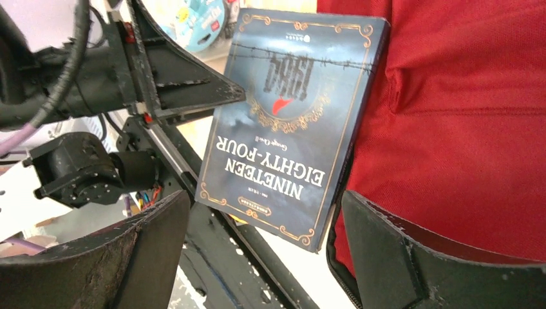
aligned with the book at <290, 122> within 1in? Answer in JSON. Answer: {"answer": false}
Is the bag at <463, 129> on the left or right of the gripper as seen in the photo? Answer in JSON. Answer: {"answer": "right"}
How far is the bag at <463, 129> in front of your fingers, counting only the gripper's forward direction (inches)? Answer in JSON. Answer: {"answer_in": 2.3}
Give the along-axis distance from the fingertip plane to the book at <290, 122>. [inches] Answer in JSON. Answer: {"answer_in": 4.4}
